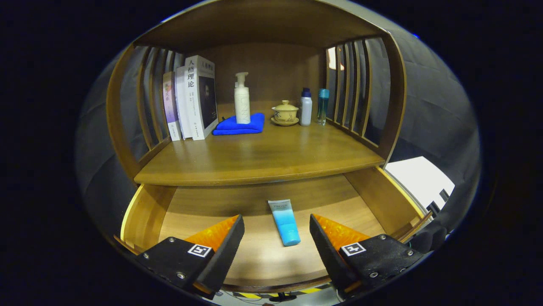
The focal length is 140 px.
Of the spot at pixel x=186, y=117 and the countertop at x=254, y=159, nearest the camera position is the countertop at x=254, y=159.
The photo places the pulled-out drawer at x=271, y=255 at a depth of 7 inches.
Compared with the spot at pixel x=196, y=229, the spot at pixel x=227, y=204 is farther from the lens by 3 inches.
